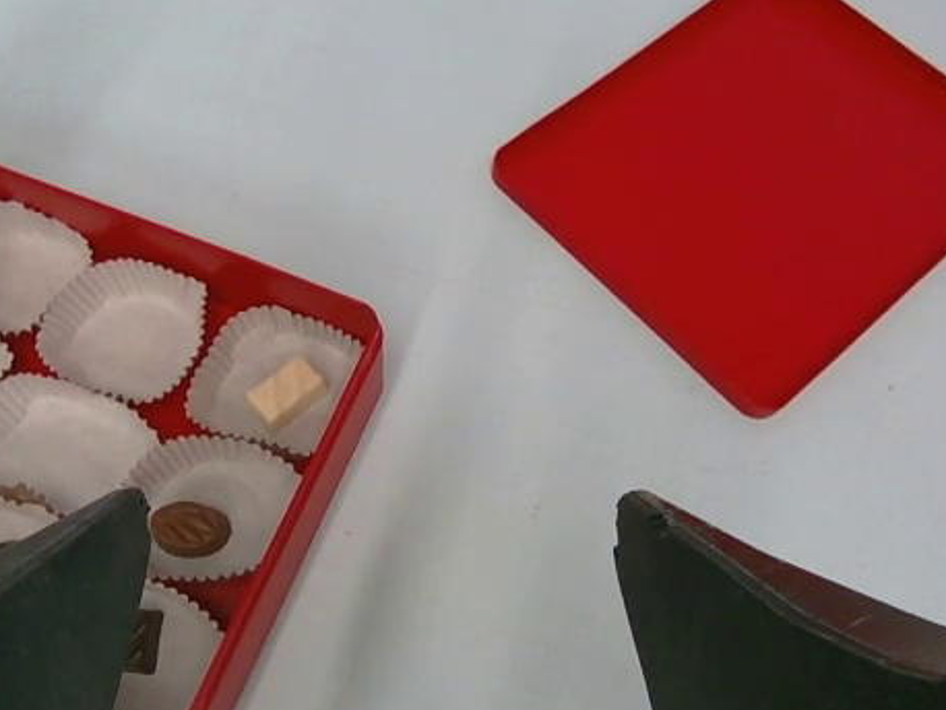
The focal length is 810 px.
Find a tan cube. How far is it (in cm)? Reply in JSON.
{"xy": [281, 399], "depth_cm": 37.7}
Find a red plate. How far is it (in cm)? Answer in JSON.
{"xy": [773, 172], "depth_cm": 44.4}
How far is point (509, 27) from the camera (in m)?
0.49
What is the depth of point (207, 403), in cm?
37.7
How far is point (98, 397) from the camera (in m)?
0.37
